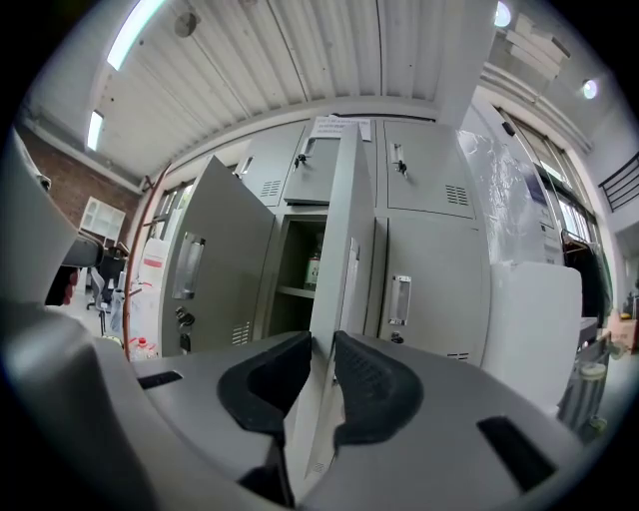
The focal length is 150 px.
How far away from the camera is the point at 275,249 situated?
429mm

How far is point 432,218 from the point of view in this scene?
1.100 feet

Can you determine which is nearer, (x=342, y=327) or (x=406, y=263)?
(x=342, y=327)

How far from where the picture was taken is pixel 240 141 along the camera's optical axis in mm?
1407

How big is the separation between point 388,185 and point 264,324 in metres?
0.531

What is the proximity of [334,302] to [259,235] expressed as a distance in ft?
1.124

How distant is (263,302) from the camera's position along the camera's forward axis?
0.403m

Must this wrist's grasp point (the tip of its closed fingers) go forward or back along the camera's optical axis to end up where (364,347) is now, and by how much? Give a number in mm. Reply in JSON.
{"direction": "back", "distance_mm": 23}

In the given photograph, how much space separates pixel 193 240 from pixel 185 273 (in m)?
0.057

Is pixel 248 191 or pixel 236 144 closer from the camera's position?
pixel 248 191

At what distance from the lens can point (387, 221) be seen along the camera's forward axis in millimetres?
363

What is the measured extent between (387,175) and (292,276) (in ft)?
1.510

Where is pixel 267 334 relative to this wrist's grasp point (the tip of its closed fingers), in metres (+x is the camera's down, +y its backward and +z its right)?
(0.171, -0.289, -0.156)

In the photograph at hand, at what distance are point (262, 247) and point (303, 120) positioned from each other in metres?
1.595

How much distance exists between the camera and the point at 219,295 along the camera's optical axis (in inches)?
10.72

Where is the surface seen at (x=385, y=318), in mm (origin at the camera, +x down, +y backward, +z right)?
(134, -305, 137)

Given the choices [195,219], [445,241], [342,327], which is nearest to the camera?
[342,327]

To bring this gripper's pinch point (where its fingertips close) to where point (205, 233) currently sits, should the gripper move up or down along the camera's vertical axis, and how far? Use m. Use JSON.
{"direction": "up", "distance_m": 0.097}

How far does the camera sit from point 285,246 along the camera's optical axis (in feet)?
1.487

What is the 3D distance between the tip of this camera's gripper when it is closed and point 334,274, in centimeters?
4.4

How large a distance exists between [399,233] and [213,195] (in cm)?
41.0

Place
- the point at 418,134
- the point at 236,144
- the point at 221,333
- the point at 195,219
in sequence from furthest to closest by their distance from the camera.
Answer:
1. the point at 236,144
2. the point at 418,134
3. the point at 221,333
4. the point at 195,219

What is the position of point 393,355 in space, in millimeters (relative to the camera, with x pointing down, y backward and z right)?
(52, -68, 37)

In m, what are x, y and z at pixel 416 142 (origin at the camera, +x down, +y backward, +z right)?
(-0.401, -0.399, 0.323)

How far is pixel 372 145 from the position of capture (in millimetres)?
428

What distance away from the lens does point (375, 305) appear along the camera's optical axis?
0.327m
